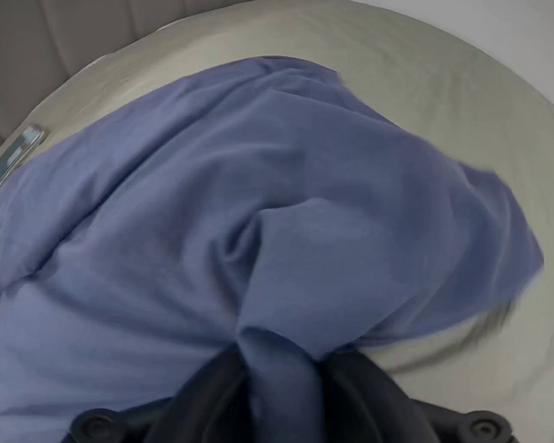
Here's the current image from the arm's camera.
Between the point at (281,158) and the point at (102,82), the one that comes first in depth is the point at (281,158).
The distance of the point at (328,39) from the point at (244,371) is about 40.0 centimetres.
Checking the point at (244,371) against the point at (247,42), the one with less depth is the point at (244,371).
Straight-line distance, the point at (102,82) to the point at (119,124): 10.8 centimetres.
The point at (119,124) sits 21.9 centimetres from the camera.
Seen from the camera, the point at (156,322) lies at a depth of 12.6 centimetres.
The estimated depth of the point at (328,39) from the camera is 29.1 centimetres.
